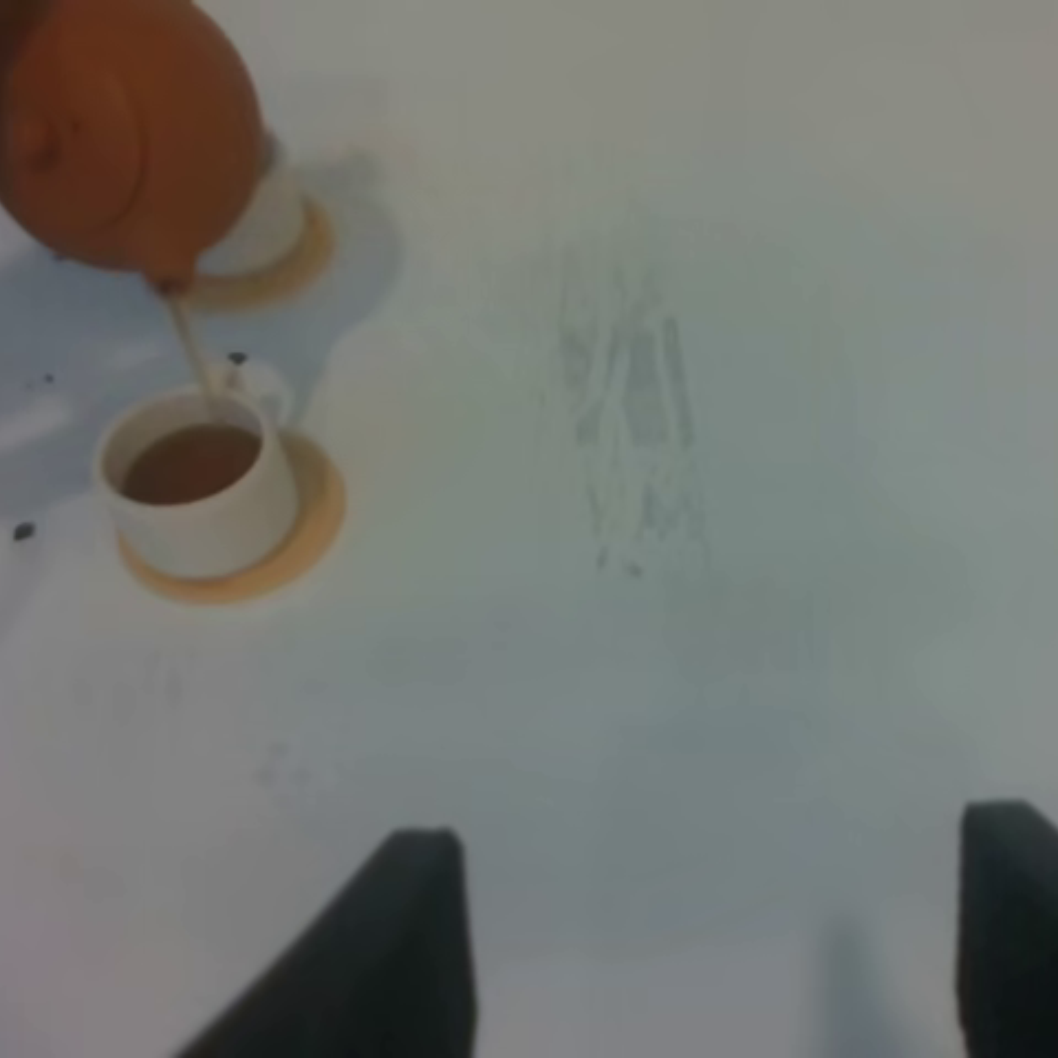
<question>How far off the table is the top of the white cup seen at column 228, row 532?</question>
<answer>~4.2 cm</answer>
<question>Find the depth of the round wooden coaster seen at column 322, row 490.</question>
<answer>~46.2 cm</answer>
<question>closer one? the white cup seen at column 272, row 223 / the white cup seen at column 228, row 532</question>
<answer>the white cup seen at column 228, row 532</answer>
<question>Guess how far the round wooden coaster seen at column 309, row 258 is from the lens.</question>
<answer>~53.6 cm</answer>
